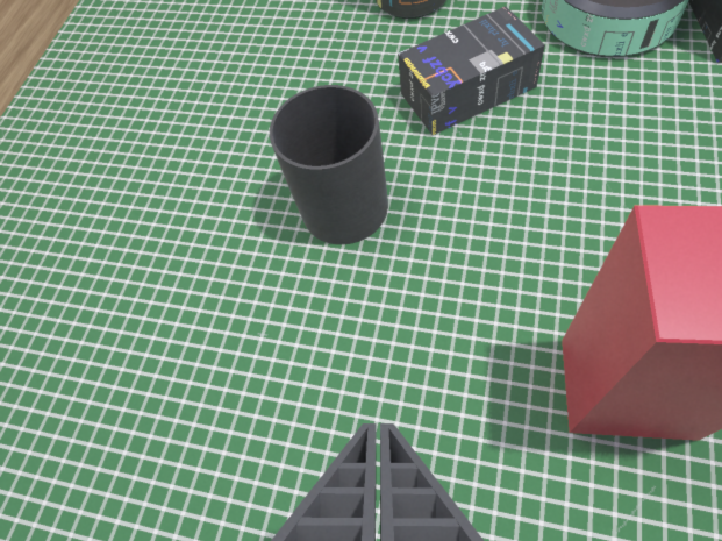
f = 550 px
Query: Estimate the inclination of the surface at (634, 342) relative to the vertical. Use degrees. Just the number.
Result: 0
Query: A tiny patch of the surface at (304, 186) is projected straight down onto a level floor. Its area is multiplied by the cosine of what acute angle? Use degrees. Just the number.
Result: 89
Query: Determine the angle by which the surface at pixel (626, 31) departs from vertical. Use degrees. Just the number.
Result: 0
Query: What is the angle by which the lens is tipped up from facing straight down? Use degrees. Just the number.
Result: 29
